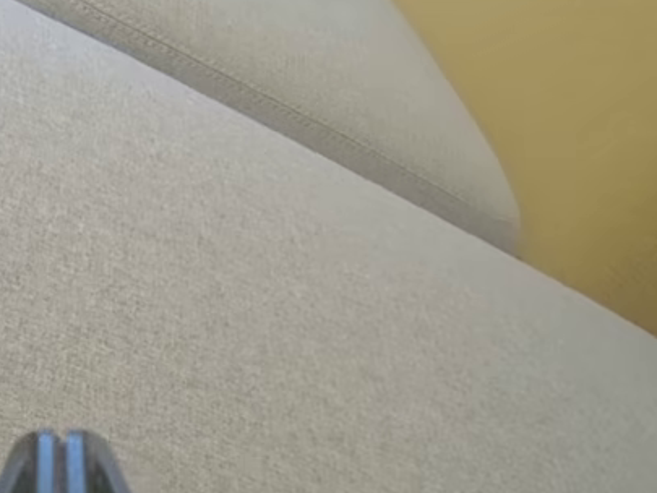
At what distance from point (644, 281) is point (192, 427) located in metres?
0.670

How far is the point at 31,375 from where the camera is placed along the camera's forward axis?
0.679 feet

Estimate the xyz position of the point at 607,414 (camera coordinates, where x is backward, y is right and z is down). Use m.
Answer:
(-0.432, 0.130, 0.083)

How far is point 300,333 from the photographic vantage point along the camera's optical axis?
309 millimetres

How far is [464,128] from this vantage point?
89.8cm

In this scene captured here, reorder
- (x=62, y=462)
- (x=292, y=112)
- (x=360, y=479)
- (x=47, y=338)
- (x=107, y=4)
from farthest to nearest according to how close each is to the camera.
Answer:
1. (x=292, y=112)
2. (x=107, y=4)
3. (x=360, y=479)
4. (x=47, y=338)
5. (x=62, y=462)

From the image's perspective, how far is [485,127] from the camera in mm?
1028

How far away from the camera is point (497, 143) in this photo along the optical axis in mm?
1001

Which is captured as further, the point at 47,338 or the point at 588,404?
the point at 588,404

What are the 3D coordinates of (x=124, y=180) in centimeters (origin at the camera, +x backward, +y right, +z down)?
(-31.5, -7.9, -2.8)

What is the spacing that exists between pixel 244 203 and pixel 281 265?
0.042 meters

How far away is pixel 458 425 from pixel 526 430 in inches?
1.82

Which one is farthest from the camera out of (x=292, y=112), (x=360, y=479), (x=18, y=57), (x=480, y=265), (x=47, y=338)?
(x=292, y=112)

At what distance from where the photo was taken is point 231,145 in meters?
0.420

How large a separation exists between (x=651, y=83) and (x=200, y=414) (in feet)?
2.439

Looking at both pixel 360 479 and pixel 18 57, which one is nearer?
pixel 360 479

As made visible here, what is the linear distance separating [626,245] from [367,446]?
1.981 ft

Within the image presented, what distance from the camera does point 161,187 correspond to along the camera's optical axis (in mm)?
329

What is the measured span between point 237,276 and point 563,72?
2.435 feet

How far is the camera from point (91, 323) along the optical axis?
0.783ft

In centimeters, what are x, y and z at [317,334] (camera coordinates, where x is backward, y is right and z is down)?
(-31.6, -0.4, 3.3)

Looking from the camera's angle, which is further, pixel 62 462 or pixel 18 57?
pixel 18 57

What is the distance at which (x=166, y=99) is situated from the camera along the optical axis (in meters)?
0.422
